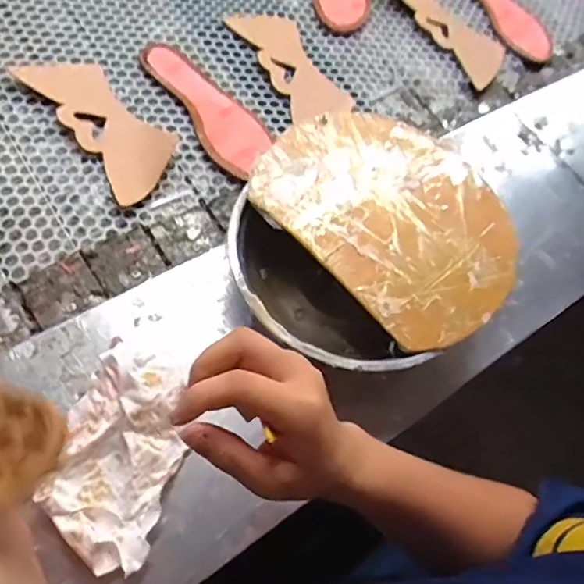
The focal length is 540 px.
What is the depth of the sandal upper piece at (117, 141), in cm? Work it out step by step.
Edge pixels: (27, 65), (140, 202)
Real size ~ 19.1 cm
Size in the image = sqrt((140 - 27)**2 + (202 - 65)**2) = 178 px
Distance from the camera = focal length * real size / size in the image = 540 * 19.1 / 178 = 57.9 cm
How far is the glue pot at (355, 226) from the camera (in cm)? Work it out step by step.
Edge pixels: (227, 241), (518, 241)
Real size ~ 26.8 cm
Size in the image = 518 - 227 = 291 px
Distance from the camera = focal length * real size / size in the image = 540 * 26.8 / 291 = 49.7 cm
